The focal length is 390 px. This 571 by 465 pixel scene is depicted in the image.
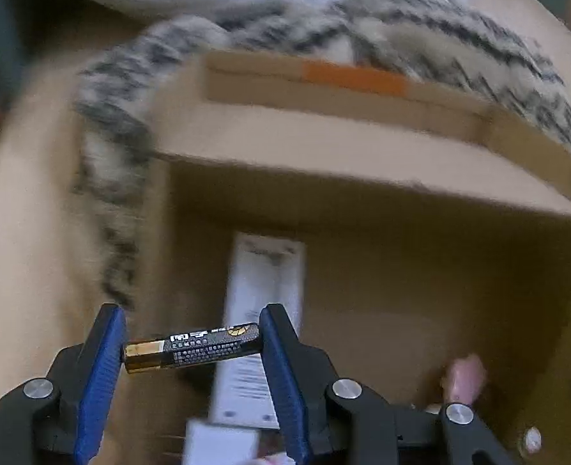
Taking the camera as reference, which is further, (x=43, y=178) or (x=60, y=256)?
(x=43, y=178)

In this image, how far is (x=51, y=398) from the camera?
0.210 feet

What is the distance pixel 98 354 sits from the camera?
83mm

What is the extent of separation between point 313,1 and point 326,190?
37.7 centimetres

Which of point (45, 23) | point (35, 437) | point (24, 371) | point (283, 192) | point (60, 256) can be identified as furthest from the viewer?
point (45, 23)

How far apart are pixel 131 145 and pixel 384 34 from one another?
290 mm

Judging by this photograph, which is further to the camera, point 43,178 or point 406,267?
point 43,178

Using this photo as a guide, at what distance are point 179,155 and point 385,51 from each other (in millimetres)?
292

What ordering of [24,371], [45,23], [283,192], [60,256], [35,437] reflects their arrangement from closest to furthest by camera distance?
1. [35,437]
2. [283,192]
3. [24,371]
4. [60,256]
5. [45,23]

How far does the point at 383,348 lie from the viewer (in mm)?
269

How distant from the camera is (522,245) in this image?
272 mm

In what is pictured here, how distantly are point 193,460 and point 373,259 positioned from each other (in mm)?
181

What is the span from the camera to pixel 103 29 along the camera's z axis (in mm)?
447

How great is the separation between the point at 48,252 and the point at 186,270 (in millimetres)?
129

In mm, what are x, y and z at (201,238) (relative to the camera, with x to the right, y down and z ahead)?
(-57, 5, 264)

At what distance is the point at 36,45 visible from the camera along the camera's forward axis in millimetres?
411

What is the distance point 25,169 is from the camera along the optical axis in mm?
325

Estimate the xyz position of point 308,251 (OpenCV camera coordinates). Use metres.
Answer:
(0.017, 0.013, 0.275)

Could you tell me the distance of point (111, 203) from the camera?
256mm

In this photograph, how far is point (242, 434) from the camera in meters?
0.22

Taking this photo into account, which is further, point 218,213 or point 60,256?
point 60,256

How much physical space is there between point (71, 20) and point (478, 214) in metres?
0.58

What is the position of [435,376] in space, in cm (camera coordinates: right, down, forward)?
(11.9, 10.7, 27.0)
